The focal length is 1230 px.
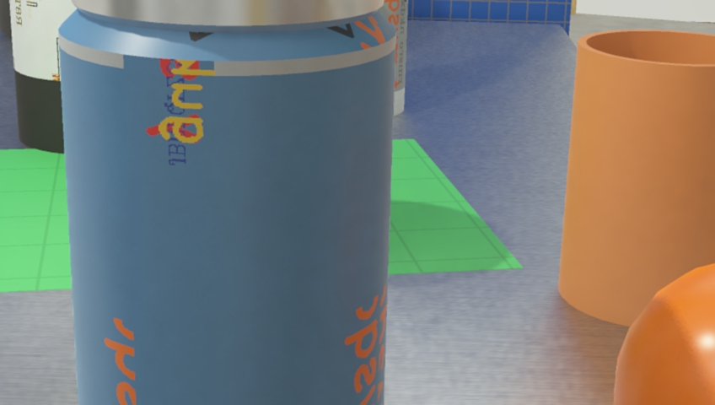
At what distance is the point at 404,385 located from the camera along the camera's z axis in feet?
1.340

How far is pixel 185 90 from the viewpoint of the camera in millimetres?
263

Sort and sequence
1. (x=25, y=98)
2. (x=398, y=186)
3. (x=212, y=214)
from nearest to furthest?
1. (x=212, y=214)
2. (x=398, y=186)
3. (x=25, y=98)

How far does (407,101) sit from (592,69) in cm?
35.0

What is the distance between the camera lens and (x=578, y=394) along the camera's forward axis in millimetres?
405

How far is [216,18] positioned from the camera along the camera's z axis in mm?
261

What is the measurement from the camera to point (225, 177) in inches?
10.58

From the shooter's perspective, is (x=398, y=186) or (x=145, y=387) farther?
(x=398, y=186)

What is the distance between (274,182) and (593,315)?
8.98 inches

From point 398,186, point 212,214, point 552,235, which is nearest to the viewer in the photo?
point 212,214

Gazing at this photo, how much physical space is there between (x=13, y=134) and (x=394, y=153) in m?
0.216

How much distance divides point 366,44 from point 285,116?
0.027 metres

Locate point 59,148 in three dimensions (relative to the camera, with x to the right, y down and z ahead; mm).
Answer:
(-160, -29, 658)

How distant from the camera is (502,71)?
35.01 inches

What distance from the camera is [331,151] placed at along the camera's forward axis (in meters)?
0.276

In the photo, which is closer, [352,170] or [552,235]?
[352,170]

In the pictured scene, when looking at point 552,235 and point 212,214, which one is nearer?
point 212,214

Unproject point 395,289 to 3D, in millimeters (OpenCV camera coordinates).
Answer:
(15, 35, 488)

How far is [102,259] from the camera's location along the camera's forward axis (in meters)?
0.286

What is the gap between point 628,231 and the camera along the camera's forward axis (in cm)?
44.9

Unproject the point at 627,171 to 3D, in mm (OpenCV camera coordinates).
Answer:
(97, -11, 443)

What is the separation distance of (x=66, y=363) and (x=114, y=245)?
0.150 m

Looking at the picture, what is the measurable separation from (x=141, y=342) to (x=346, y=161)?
0.209ft
